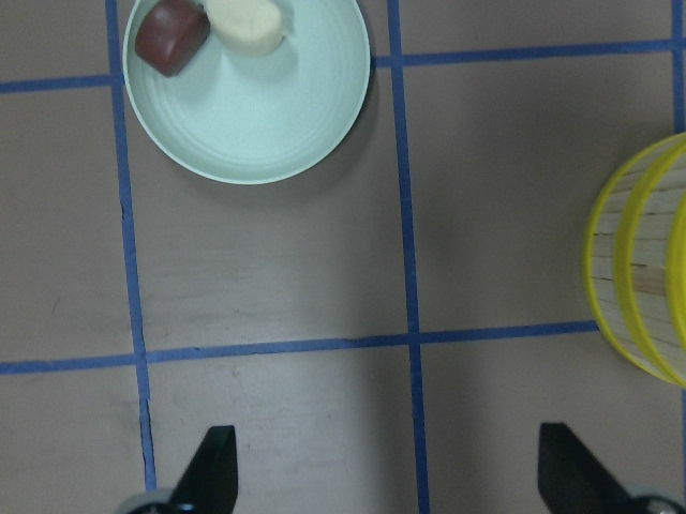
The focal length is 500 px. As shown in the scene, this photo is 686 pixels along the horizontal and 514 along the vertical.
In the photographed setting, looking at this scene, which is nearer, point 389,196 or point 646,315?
point 646,315

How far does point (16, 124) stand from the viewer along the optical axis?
0.419 metres

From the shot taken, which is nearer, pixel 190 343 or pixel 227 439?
pixel 227 439

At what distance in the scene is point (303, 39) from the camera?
0.417 metres

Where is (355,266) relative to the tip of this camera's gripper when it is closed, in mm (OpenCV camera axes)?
(-5, -50, 264)

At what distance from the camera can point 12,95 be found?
1.371 feet

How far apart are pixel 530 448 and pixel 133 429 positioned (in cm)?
34.5

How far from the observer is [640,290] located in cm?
35.3

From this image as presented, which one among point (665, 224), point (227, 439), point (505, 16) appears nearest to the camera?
point (227, 439)

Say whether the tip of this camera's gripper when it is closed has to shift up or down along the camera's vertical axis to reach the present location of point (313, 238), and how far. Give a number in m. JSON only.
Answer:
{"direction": "up", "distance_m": 0.074}

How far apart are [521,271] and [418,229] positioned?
96 mm

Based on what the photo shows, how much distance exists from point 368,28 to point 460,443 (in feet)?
1.200

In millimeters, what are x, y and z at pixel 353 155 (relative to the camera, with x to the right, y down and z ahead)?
(5, -85, 421)

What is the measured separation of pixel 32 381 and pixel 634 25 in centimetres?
59.9

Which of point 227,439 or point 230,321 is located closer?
point 227,439

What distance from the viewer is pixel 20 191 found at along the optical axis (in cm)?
42.1

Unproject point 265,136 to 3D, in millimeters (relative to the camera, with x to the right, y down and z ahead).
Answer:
(-70, -101, 419)

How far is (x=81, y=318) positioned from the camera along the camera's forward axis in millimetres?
425

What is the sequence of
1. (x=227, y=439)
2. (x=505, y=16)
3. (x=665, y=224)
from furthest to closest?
(x=505, y=16) → (x=665, y=224) → (x=227, y=439)

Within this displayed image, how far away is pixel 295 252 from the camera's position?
1.391 feet

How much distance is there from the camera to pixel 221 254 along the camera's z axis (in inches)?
16.68

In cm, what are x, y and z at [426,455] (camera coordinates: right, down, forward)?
(6.8, 17.4, 43.2)

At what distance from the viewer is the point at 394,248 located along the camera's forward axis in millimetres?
424

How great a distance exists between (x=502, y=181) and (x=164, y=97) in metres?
0.292

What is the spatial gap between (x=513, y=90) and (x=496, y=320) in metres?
0.197

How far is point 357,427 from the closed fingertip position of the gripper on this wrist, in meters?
0.284

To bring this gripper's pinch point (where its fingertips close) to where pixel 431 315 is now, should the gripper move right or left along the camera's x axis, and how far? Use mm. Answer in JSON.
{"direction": "right", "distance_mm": 60}
